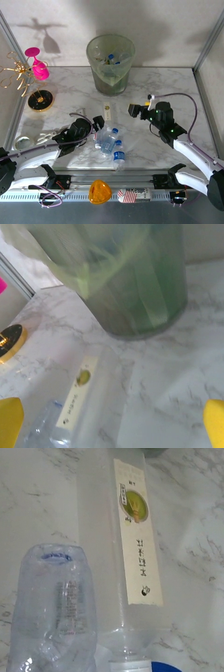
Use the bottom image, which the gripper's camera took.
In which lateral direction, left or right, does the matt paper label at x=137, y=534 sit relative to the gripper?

Right for the matt paper label at x=137, y=534.

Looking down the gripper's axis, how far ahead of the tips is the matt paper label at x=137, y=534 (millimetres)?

The matt paper label at x=137, y=534: 118 mm.

